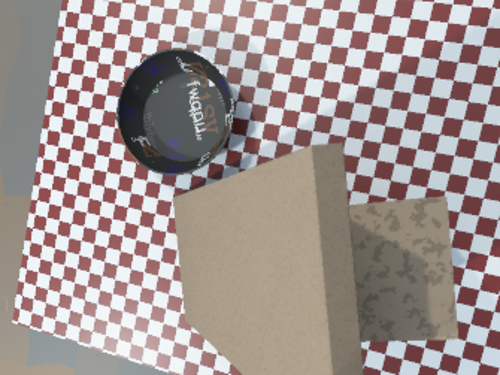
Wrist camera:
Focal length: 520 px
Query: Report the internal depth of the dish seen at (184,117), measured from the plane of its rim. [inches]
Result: 0.8
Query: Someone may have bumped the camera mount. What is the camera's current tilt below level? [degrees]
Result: 76
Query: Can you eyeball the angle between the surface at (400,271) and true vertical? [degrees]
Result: 90
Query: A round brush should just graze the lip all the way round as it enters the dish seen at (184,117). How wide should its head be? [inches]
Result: 3.1
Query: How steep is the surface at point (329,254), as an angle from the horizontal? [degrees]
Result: 29
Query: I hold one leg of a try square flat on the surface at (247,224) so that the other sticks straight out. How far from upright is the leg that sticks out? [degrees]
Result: 59
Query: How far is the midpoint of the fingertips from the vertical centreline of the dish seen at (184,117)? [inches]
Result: 6.1
